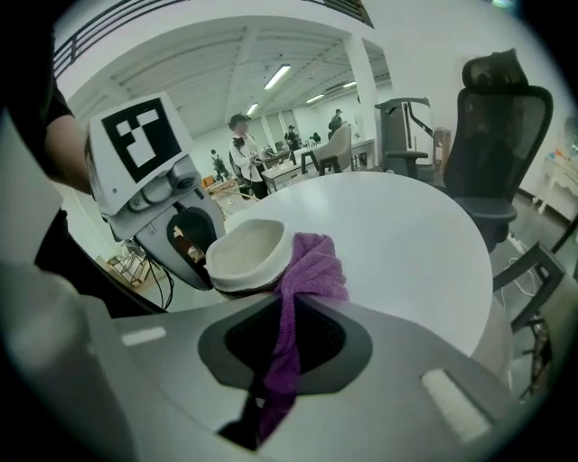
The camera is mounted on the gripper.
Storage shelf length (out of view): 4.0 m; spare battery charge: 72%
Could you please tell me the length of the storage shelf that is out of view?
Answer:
The storage shelf is 4.0 m long.
What's farther from the viewpoint: the purple cloth located at (311, 266) or point (300, 177)? Use a full sentence.
Answer:
Of the purple cloth located at (311, 266) and point (300, 177), the more distant from the viewpoint is point (300, 177).
How far is it from point (177, 170) over to the purple cloth located at (311, 266)? Use a full sentence.
Answer:
A string stretched from point (177, 170) to the purple cloth located at (311, 266) would measure 14 centimeters.
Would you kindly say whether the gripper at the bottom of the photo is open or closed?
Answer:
It looks closed on the fabric.
How far apart, point to point, are point (315, 265) and point (361, 226)? Use a full sentence.
Answer:
Taking depth into account, point (315, 265) and point (361, 226) are 15 centimeters apart.
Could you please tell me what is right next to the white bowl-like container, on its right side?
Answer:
A purple cloth is right next to the white bowl-like container.
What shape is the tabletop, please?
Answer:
Round.
